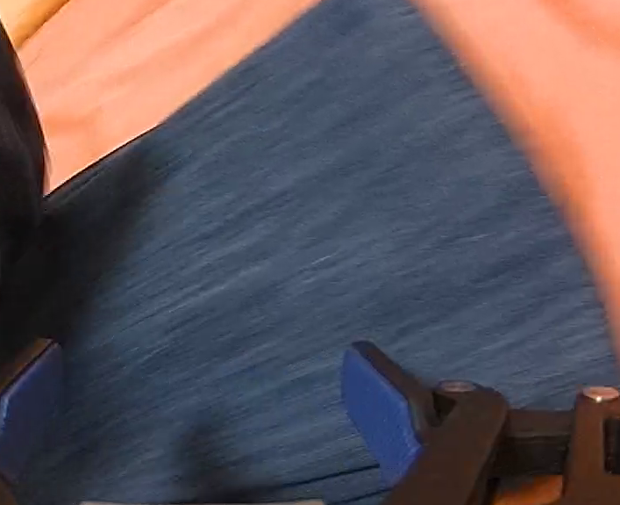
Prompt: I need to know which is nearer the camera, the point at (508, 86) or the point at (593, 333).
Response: the point at (593, 333)

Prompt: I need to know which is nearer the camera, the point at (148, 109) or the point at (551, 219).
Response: the point at (551, 219)

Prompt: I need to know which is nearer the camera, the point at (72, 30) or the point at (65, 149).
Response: the point at (65, 149)

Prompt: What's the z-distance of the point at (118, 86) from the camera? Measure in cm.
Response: roughly 39.9 cm

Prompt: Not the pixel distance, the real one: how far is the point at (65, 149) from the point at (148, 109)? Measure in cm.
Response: roughly 7.4 cm

